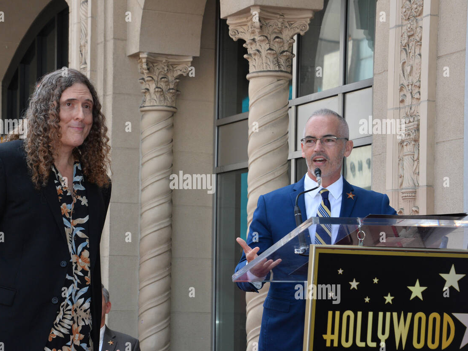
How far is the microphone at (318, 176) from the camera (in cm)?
347.9
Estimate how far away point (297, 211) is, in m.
3.459
